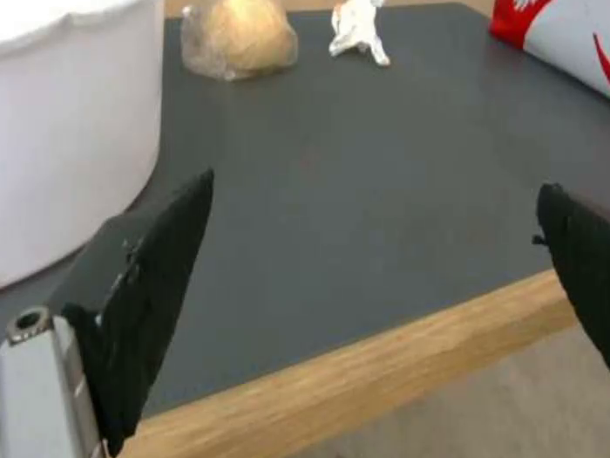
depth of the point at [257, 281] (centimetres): 21.7
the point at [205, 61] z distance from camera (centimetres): 37.2
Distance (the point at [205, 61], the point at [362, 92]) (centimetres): 13.9
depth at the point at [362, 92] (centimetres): 36.7
